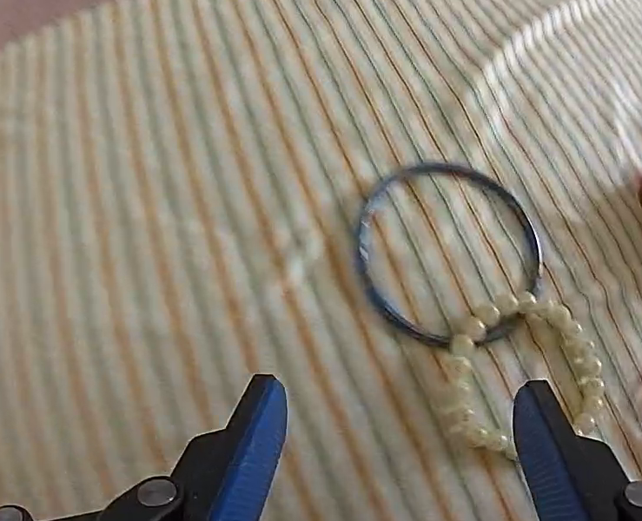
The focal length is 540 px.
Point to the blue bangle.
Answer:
(447, 251)

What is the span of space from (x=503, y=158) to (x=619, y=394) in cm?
10.4

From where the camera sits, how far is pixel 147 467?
0.148 metres

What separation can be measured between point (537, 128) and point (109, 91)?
0.182m

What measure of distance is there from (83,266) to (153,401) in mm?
53

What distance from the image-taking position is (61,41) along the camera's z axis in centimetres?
21.1

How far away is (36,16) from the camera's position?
22.3cm

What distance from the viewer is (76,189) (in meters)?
0.183

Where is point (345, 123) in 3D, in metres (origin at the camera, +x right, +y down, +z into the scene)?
(0.009, -0.053, 0.204)

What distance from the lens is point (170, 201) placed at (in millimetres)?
185

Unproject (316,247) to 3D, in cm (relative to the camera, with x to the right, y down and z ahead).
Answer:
(-0.2, -0.4, 18.2)

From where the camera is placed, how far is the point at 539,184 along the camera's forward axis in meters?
0.202

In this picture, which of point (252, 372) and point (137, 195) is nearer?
point (252, 372)

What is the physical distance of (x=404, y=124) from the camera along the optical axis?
0.207 meters

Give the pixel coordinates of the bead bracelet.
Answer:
(515, 375)

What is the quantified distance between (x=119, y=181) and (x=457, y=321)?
13.0 centimetres

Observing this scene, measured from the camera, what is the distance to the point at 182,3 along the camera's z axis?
0.739 ft

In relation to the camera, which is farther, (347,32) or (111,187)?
(347,32)

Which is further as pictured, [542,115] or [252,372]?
[542,115]
